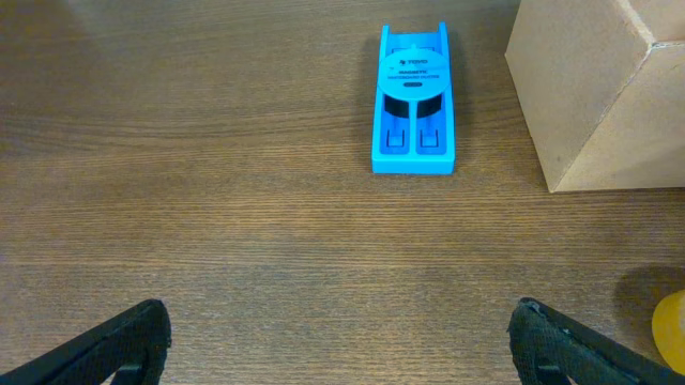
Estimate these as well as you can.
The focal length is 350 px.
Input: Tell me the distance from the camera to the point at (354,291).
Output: 7.9 in
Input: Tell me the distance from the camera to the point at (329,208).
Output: 9.1 in
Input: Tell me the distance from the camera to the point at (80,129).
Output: 12.2 in
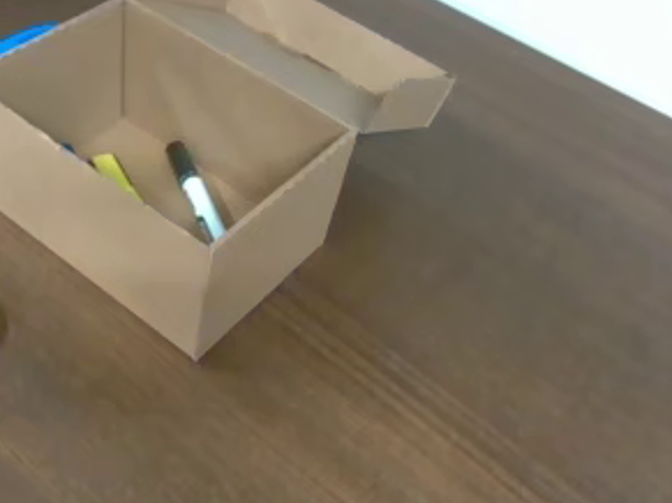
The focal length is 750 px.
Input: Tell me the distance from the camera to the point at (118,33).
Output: 20.1 in
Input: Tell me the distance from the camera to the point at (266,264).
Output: 17.6 in
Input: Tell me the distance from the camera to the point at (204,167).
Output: 21.4 in
